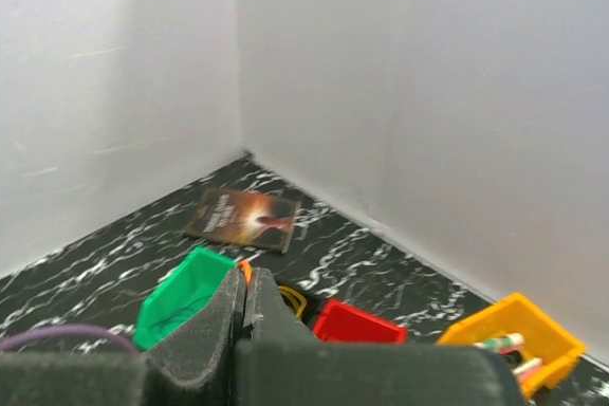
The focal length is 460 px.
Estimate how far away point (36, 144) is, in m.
0.806
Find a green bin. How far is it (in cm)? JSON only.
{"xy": [180, 298], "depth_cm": 76.2}
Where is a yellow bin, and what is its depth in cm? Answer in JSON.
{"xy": [513, 315], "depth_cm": 70.5}
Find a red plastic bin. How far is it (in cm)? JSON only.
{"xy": [348, 325], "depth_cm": 68.9}
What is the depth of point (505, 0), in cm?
60.0
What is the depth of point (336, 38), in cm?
81.8
